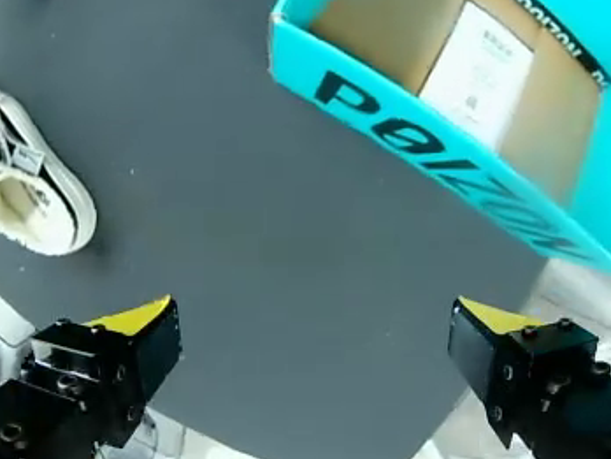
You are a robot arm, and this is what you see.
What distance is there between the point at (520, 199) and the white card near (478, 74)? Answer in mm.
185 mm
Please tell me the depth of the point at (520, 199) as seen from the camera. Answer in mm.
263 mm
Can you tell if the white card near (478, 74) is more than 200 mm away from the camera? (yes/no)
Yes
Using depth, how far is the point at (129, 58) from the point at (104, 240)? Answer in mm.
194 mm
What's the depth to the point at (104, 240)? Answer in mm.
357 mm
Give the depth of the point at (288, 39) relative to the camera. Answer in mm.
215 mm
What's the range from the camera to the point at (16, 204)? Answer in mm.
306 mm
